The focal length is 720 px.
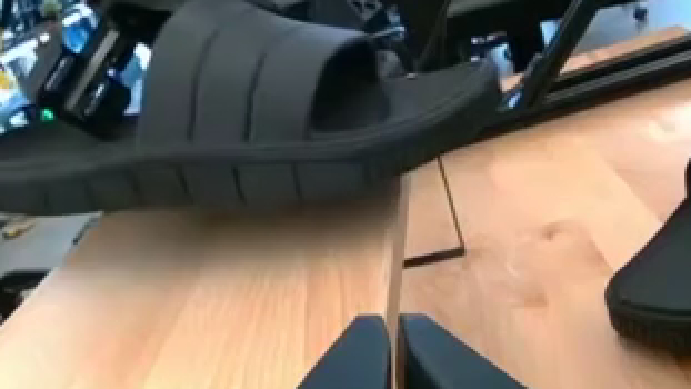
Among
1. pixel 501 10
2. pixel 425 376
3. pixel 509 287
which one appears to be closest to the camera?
pixel 425 376

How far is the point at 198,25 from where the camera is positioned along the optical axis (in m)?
0.317

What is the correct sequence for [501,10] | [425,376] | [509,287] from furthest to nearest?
[501,10], [509,287], [425,376]

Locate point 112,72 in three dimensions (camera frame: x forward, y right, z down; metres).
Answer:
(0.370, -0.121, -0.063)

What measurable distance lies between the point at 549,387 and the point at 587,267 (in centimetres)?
12.0

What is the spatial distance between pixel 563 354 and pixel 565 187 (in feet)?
0.703

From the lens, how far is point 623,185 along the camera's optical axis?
0.573m

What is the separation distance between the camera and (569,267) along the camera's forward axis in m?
0.495

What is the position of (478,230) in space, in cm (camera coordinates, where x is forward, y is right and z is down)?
(58.5, 10.7, 2.9)

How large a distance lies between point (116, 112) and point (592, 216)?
0.354m

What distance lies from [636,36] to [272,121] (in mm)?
687

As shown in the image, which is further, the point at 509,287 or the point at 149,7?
the point at 509,287

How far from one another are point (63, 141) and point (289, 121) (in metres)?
0.139

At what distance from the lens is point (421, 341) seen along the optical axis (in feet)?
0.306

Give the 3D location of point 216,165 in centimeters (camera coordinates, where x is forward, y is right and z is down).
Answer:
(30.1, -5.4, -1.2)

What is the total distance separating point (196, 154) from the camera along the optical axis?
0.991 ft

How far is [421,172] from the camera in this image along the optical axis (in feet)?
2.394

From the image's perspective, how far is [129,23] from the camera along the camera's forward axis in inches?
13.98

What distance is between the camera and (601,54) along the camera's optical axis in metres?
0.834

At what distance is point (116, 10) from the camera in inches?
13.65

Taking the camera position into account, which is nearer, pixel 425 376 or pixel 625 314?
pixel 425 376

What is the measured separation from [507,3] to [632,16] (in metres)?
0.165

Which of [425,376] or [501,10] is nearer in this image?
[425,376]
